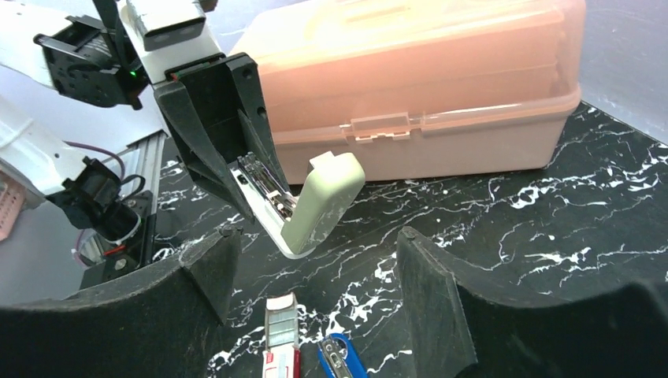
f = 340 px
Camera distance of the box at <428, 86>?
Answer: 37.4 cm
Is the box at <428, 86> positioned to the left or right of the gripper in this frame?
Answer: right
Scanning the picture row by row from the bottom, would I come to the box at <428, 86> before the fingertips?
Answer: no
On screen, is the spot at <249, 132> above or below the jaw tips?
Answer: above
